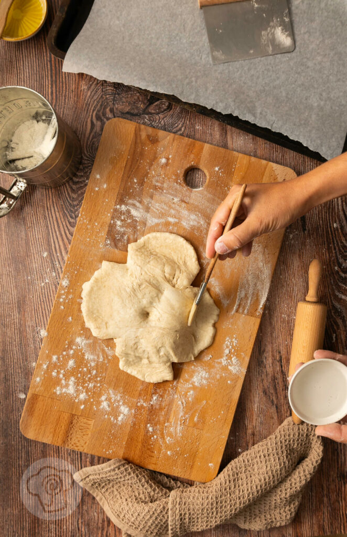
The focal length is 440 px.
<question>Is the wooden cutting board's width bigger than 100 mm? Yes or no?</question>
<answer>Yes</answer>
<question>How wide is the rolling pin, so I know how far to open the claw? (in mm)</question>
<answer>It's about 38 mm across.</answer>
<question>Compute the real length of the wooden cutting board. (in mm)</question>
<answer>It's 439 mm long.</answer>
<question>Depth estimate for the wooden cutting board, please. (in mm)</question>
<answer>The camera is 589 mm from the wooden cutting board.</answer>
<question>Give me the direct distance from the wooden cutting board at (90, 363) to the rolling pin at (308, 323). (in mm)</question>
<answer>Best guess: 293 mm.</answer>
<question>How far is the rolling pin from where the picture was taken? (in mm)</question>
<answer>571 mm or so.</answer>
